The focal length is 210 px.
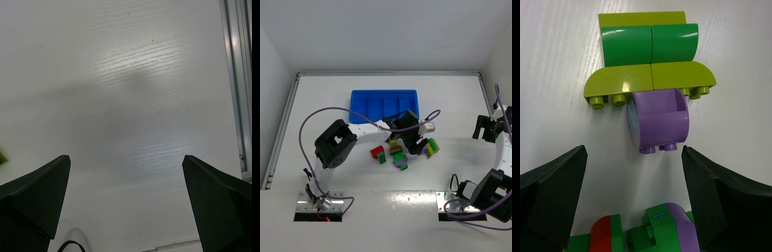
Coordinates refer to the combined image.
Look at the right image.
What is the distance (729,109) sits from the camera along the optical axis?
200 mm

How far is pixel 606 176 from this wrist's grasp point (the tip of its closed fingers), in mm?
52

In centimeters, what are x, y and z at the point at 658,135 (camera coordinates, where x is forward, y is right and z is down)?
(13.2, 0.8, 0.6)

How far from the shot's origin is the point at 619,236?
16.4 cm

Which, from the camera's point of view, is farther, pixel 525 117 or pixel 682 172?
pixel 682 172

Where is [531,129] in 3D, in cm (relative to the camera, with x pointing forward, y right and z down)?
(16.7, -9.4, 0.3)

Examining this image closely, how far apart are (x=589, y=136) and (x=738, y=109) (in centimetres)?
14.4

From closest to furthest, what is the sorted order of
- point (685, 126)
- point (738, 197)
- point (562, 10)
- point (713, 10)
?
point (738, 197), point (685, 126), point (562, 10), point (713, 10)

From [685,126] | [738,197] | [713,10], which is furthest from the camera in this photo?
[713,10]

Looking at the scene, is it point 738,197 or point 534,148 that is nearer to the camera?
point 738,197

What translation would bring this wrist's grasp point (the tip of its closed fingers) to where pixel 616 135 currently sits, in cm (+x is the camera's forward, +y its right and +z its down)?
(3.3, -1.7, -1.1)

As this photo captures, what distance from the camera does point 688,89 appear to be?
150mm

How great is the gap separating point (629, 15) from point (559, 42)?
0.062 meters

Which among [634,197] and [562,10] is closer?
[562,10]

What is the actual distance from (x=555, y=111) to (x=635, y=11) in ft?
0.354

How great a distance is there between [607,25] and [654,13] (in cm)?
3.5

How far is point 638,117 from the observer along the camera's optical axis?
13.2 centimetres

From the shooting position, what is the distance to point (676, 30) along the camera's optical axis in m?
0.140

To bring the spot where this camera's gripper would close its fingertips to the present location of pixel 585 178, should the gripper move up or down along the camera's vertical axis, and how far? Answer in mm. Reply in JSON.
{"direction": "down", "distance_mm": 28}

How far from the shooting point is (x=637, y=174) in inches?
7.47

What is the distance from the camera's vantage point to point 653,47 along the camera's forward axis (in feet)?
0.457

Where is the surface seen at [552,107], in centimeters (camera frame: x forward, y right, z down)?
(16.8, -7.7, -1.5)

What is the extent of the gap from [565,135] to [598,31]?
0.091 m

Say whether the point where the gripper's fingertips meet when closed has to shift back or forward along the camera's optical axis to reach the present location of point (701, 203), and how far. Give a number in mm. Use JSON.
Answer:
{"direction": "back", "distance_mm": 44}

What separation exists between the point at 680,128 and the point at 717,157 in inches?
3.56

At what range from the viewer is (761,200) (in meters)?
0.053

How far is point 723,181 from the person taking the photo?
8.3 cm
